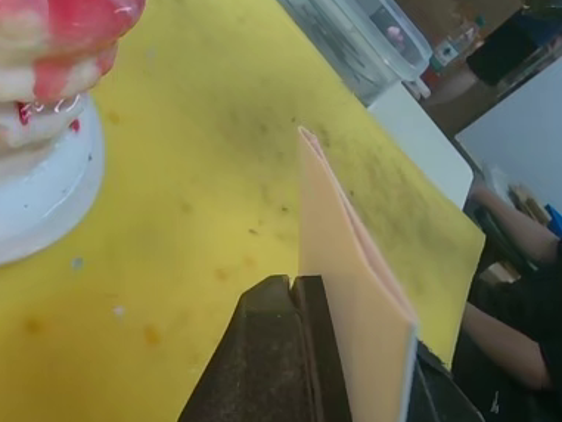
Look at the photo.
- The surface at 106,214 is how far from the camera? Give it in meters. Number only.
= 0.181
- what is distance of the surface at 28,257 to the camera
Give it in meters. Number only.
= 0.151
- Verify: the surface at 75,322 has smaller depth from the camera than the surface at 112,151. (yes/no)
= Yes
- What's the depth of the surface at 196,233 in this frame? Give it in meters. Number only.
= 0.208
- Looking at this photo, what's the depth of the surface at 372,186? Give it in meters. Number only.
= 0.356
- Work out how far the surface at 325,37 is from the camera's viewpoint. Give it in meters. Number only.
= 0.477
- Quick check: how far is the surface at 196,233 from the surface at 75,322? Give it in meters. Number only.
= 0.066
